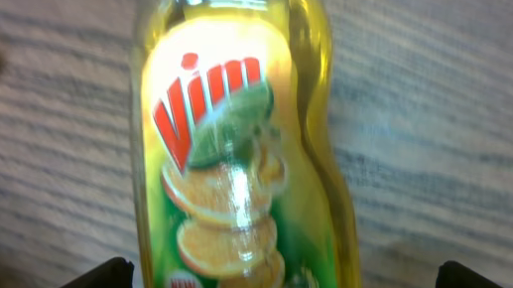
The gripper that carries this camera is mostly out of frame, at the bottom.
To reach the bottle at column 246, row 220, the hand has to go left.
